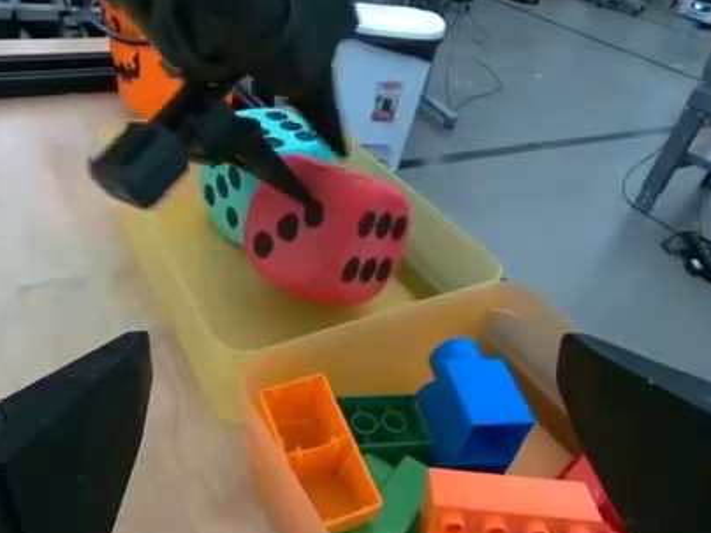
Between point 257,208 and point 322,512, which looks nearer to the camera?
point 322,512

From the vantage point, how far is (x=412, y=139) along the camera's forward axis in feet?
9.151

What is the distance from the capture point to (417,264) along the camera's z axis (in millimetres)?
412

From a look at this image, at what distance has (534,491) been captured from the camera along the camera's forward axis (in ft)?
0.767

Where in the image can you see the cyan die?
(241, 178)

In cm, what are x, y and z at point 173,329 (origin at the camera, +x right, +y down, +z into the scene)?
(-11.5, 4.0, 34.9)

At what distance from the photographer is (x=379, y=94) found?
216.2 centimetres

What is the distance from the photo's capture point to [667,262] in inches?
88.30

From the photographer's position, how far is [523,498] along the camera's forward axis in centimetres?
22.9

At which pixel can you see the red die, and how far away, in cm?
(329,234), 32.8 cm

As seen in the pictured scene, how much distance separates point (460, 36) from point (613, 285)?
3.030 meters

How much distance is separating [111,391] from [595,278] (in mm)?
2173

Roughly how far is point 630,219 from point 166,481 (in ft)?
8.390

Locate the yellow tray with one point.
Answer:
(446,266)

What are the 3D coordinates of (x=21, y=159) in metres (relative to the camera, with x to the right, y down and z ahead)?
(-0.290, -0.093, 0.467)

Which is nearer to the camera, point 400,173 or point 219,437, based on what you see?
point 219,437

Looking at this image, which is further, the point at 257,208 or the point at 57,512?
the point at 257,208

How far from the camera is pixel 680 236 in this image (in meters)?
2.386

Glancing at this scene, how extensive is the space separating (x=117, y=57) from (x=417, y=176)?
6.638 feet

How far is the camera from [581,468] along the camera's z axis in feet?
0.944
